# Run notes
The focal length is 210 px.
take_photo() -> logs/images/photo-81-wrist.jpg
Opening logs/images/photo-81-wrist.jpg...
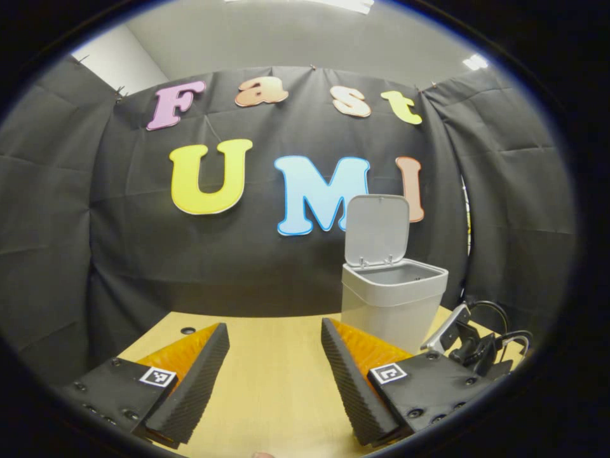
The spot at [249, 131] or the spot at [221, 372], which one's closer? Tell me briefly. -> Going with the spot at [221, 372].
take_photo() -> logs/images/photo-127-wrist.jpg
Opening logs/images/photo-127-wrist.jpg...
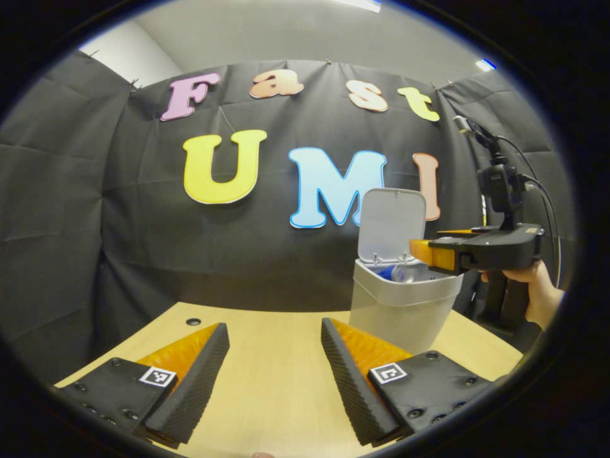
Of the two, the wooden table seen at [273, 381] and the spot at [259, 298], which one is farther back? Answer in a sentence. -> The spot at [259, 298], it's more distant.
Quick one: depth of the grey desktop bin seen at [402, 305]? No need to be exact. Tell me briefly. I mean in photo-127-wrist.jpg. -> Depth: 0.32 m.
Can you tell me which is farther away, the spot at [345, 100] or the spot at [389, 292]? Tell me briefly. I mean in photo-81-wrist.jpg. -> The spot at [345, 100], I'd say.
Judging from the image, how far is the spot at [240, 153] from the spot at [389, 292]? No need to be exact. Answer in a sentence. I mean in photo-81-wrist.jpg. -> They're about 0.71 m apart.
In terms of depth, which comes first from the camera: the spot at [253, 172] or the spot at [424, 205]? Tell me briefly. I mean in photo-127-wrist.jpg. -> The spot at [424, 205], it seems.
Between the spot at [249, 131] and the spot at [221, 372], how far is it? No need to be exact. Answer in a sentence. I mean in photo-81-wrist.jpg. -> That's roughly 0.94 m.
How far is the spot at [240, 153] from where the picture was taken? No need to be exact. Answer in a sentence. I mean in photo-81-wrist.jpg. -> Its depth is about 0.70 m.
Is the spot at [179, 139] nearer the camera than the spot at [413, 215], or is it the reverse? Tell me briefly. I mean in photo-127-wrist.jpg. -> The spot at [413, 215].
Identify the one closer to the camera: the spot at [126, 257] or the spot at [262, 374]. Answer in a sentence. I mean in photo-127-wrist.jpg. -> The spot at [262, 374] sits closer.
